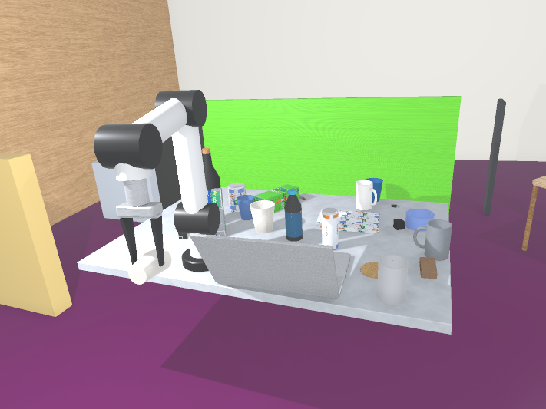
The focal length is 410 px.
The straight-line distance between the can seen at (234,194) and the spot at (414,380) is 1.0 m.
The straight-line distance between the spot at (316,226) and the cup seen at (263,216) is 0.2 m.
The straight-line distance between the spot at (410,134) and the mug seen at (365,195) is 0.3 m.
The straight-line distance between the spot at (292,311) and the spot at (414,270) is 1.0 m.
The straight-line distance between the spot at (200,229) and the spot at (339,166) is 0.9 m.
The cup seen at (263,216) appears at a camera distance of 1.5 m.
